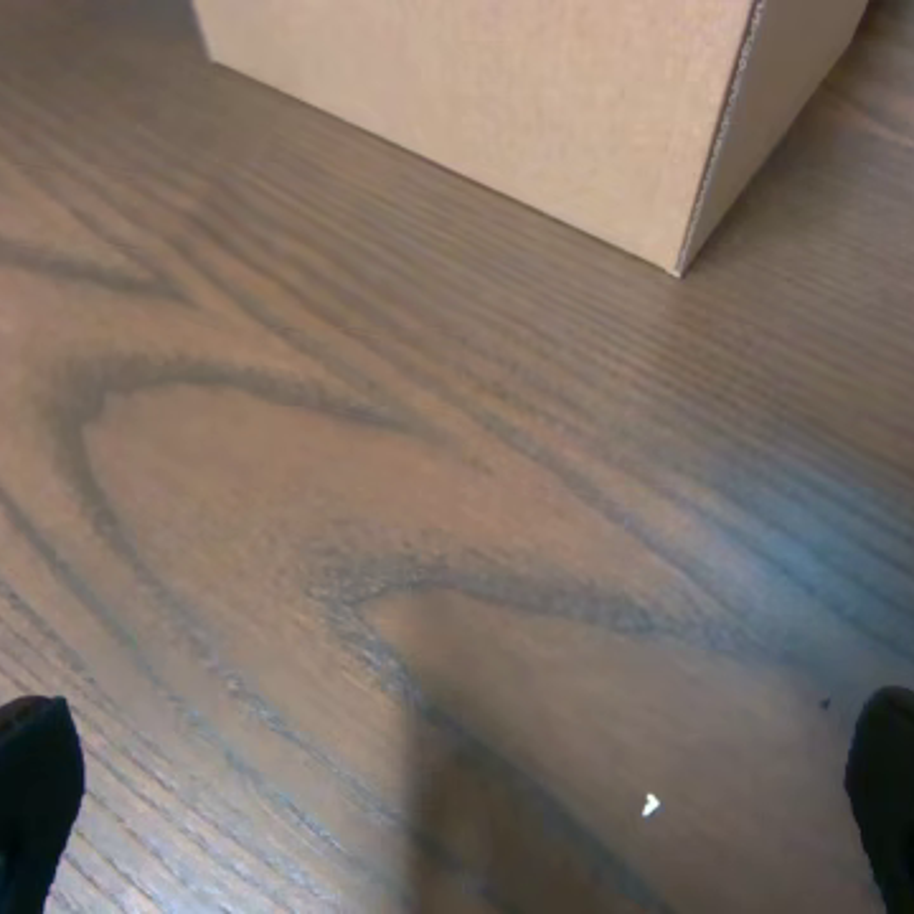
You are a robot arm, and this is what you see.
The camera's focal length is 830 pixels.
1. Looking through the gripper camera, what's the vertical distance between the gripper's aim line and the box at 610,105? Roughly is fine. Answer in a sentence.
The gripper's vertical error to the box at 610,105, expressed in its own frame, is 0.06 metres up.
2. Should the TCP slide left or right to align with the box at 610,105? Answer in a sentence.
The lateral correction needed for the box at 610,105 is to the right.
3. How far forward must the end effector still travel before its fingertips draw level with the box at 610,105? Roughly is fine. Answer in a sentence.
The approach-axis offset between the TCP and the box at 610,105 is 0.15 metres.
